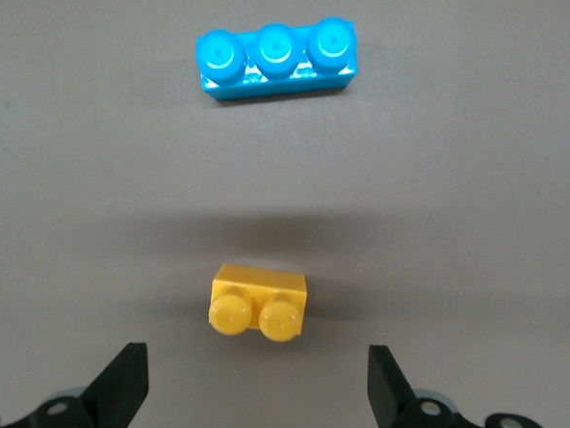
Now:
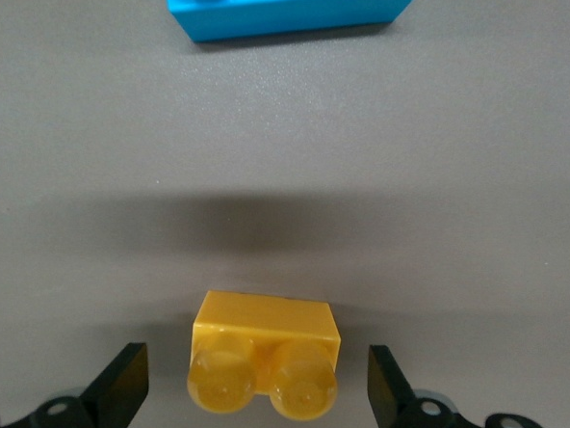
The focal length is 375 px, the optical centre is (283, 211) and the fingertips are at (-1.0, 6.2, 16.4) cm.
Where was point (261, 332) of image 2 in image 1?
[255, 287]
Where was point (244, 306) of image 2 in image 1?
[245, 273]
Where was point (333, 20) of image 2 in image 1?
[306, 88]
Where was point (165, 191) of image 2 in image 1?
[195, 196]
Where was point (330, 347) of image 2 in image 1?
[300, 297]
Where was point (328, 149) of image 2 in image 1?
[304, 170]
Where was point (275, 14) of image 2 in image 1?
[268, 88]
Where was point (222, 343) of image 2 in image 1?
[230, 292]
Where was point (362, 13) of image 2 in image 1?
[324, 85]
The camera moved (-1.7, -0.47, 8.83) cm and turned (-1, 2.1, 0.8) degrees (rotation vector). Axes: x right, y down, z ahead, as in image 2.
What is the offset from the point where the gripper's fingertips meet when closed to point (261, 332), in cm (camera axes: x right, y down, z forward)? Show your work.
Match in image 1: (255, 287)
Lens distortion: small
With the camera's turn undone = (255, 287) rotated by (1, -2.1, -0.8) degrees = (242, 281)
Disparity in y = 281 - 332 = -51 px
Pixels from centre = 281 - 211 = 70 px
Depth = (focal length × move down - pixels from centre × move ahead) / disparity = (375 × (-0.47) - 70 × 8.83) / (-51) = (-176.25 - 618.1) / (-51) = -794.35 / (-51) = 15.6 cm
Right of the camera = (x - centre x) × depth / focal length = (261 - 283) × 15.6 / 375 = -0.9 cm
Down from the camera = (y - centre y) × depth / focal length = (332 - 211) × 15.6 / 375 = 5.0 cm
From the fingertips = (right, down, depth) - fingertips = (-0.9, 5.0, 15.6) - (-1.0, 6.2, 16.4) = (0.1, -1.2, -0.8) cm
Would closing now pinch that exact spot? maybe
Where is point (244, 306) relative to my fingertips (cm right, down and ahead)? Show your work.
Match in image 1: (245, 273)
Lens distortion: small
With the camera's turn undone = (245, 273) rotated by (1, -2.1, -0.8) degrees = (232, 267)
Disparity in y = 267 - 306 = -39 px
Pixels from centre = 267 - 211 = 56 px
Depth = (focal length × move down - pixels from centre × move ahead) / disparity = (375 × (-0.47) - 56 × 8.83) / (-39) = (-176.25 - 494.48) / (-39) = -670.73 / (-39) = 17.2 cm
Right of the camera = (x - centre x) × depth / focal length = (244 - 283) × 17.2 / 375 = -1.8 cm
Down from the camera = (y - centre y) × depth / focal length = (306 - 211) × 17.2 / 375 = 4.4 cm
From the fingertips = (right, down, depth) - fingertips = (-1.8, 4.4, 17.2) - (-1.0, 6.2, 16.4) = (-0.8, -1.8, 0.8) cm
Would closing now pinch that exact spot? no
